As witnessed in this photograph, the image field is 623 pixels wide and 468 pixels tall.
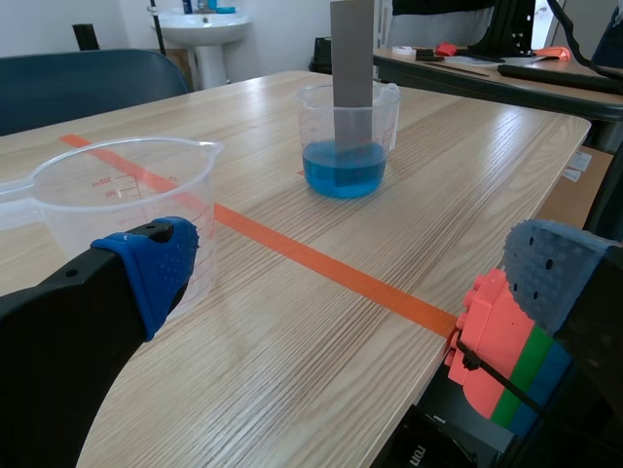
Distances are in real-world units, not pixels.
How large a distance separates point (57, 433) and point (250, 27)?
7.670ft

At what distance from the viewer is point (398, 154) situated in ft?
1.49

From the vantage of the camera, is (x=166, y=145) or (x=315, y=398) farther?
(x=166, y=145)

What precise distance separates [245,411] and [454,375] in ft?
0.37

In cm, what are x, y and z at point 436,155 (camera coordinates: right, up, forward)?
(14.4, 10.1, 45.3)

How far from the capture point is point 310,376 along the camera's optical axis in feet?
0.64

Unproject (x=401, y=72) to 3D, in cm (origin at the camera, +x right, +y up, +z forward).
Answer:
(20.6, 40.0, 90.5)

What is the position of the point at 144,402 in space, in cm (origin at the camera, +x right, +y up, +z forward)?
(-8.2, -7.8, 18.3)

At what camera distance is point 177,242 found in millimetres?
102

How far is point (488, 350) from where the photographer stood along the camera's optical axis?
0.19 meters

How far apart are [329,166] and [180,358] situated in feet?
0.66

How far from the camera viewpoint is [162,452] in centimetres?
16.3

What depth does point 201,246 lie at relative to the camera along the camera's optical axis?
0.22 meters

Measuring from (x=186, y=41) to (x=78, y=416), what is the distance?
2.09 meters

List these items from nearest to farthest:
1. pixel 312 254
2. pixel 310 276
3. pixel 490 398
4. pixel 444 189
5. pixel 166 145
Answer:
pixel 490 398, pixel 166 145, pixel 310 276, pixel 312 254, pixel 444 189

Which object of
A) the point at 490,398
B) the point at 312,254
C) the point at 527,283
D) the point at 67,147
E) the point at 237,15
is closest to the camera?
the point at 527,283

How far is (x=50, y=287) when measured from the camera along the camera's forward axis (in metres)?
0.07

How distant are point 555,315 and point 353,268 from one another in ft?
0.60

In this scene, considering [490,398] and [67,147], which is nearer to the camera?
[490,398]

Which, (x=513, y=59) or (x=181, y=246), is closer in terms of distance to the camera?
(x=181, y=246)

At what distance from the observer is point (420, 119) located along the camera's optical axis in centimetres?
57.6

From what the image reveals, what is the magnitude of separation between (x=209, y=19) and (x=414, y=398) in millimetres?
2112

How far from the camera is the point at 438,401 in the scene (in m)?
0.42
